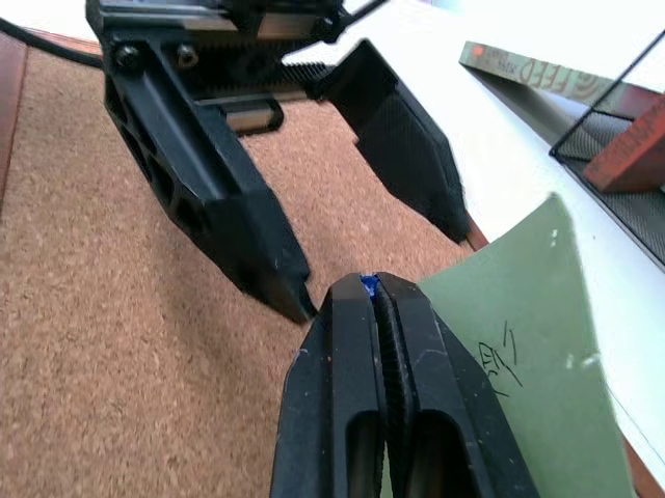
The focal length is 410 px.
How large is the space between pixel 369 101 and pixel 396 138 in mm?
18

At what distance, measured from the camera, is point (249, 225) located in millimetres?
90

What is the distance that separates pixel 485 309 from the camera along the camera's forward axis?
93 millimetres

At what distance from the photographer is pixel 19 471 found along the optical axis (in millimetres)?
115

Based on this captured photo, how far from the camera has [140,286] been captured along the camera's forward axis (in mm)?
165

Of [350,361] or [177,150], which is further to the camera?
[177,150]

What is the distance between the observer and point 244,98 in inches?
5.13

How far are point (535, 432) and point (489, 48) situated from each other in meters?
0.603

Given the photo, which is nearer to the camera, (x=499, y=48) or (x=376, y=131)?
(x=376, y=131)

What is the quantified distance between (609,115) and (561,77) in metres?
0.071

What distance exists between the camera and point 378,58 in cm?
13.8

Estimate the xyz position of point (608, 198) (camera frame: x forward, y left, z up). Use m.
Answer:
(0.459, -0.318, 0.058)

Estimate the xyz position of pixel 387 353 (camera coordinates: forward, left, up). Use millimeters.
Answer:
(72, -10, -18)

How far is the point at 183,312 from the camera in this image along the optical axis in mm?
165

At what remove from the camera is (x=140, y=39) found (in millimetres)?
95

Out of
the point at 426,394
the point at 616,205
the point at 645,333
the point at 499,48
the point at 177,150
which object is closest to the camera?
the point at 426,394

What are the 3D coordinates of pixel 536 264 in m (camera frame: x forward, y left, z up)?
(0.083, -0.042, -0.003)

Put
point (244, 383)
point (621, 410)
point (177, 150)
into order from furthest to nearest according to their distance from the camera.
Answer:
point (621, 410)
point (244, 383)
point (177, 150)

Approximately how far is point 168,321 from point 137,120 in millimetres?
88

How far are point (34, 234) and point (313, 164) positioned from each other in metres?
0.159

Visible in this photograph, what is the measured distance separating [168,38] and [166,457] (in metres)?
0.124

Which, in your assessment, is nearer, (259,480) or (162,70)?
(162,70)

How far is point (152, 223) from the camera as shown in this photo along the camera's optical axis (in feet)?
0.614
